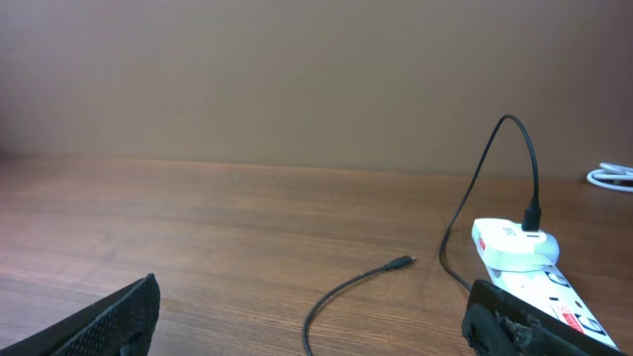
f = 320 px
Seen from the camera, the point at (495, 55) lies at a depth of 503 mm.
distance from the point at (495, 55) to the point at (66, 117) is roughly 909 mm
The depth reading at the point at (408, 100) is 561 mm.
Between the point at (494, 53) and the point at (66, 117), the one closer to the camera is the point at (494, 53).
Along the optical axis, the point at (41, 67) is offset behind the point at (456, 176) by 127 mm.
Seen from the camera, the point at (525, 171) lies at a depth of 566 mm.
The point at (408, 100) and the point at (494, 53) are 145 mm apart.
